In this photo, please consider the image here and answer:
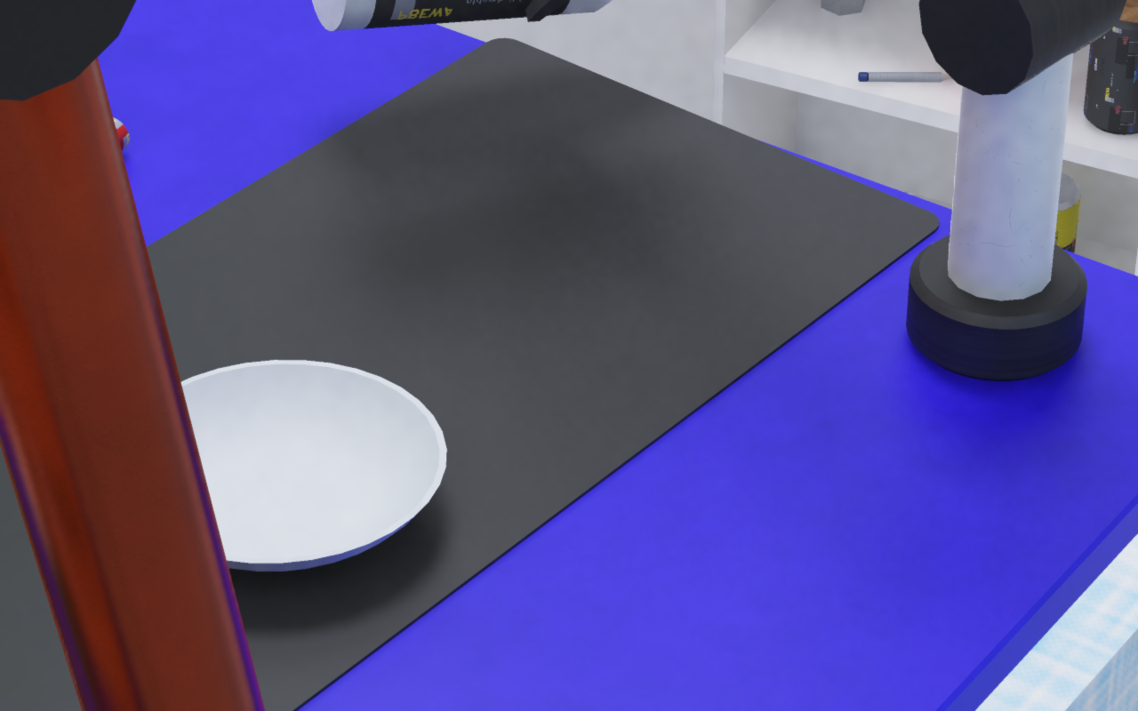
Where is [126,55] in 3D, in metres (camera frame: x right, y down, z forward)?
(-0.227, -0.154, 1.778)

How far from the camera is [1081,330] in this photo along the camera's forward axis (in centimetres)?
155.7

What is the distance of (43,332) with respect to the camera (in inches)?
35.93

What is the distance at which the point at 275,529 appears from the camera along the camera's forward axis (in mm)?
1447

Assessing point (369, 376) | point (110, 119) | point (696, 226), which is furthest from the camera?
point (696, 226)

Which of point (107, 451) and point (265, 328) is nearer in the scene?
point (107, 451)

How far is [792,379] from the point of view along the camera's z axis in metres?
1.546

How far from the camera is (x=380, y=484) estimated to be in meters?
1.469

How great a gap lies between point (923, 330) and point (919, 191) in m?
1.829

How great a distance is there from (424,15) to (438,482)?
316 mm

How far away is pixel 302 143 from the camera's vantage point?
1.708 meters

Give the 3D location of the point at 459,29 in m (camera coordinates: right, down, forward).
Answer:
(-0.089, -0.265, 2.820)

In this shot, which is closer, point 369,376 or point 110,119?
point 110,119

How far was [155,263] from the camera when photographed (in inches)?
63.68

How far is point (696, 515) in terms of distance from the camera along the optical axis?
57.67 inches

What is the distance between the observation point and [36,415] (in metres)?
0.934

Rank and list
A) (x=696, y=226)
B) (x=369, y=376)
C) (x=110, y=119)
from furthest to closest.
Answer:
(x=696, y=226) > (x=369, y=376) > (x=110, y=119)

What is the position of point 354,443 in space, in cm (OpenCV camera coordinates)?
(-9.2, 3.8, 149.0)

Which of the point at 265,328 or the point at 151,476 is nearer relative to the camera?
the point at 151,476

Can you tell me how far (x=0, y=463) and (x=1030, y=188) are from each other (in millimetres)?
460

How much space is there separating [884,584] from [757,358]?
165 millimetres

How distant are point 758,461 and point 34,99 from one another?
2.210 feet

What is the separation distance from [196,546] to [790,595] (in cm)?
48.1
